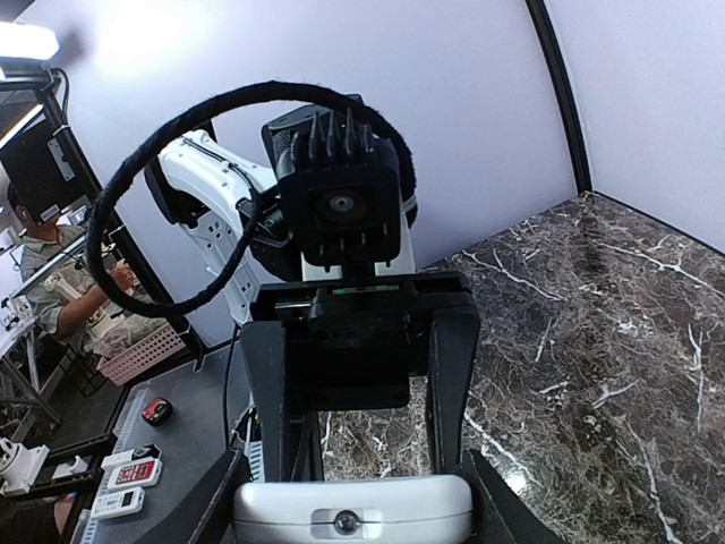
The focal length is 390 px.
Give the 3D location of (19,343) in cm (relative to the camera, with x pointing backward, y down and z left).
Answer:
(-254.8, 63.4, 296.1)

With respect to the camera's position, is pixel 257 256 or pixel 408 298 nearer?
pixel 408 298

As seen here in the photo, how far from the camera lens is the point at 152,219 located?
744 mm

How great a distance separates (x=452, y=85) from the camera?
2.342ft

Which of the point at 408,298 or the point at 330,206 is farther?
the point at 408,298

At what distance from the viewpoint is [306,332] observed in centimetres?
16.9

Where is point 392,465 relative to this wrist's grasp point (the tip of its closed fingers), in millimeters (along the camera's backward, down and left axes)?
(-346, 186, -50)

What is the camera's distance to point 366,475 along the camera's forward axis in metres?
0.442

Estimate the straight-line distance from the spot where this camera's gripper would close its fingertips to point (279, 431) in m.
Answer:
0.045

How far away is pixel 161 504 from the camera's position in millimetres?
500

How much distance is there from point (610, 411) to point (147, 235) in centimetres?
86.8

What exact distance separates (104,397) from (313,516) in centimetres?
320.8

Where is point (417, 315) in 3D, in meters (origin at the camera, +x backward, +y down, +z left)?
(-0.156, 0.017, -0.027)

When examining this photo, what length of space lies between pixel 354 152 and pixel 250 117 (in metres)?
0.660

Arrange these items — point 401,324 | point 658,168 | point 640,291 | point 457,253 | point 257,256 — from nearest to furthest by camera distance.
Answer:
point 401,324 → point 257,256 → point 640,291 → point 658,168 → point 457,253

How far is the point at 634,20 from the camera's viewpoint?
1.411 ft

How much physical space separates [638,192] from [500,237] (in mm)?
323

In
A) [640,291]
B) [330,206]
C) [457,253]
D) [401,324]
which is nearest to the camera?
[330,206]

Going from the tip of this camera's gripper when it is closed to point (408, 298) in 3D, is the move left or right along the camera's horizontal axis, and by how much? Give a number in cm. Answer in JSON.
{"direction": "right", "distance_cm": 2.3}

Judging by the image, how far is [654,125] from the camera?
51.5 centimetres

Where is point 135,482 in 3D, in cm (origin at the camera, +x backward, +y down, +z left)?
(-54.2, 36.8, 38.0)

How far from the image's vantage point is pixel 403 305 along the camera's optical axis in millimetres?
158

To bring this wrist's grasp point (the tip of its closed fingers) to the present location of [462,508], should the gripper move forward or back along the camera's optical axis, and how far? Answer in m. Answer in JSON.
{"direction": "back", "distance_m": 0.025}

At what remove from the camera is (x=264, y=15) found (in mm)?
607

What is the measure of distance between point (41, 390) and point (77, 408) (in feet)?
1.616

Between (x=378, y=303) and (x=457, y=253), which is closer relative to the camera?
(x=378, y=303)

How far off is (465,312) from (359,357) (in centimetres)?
5.2
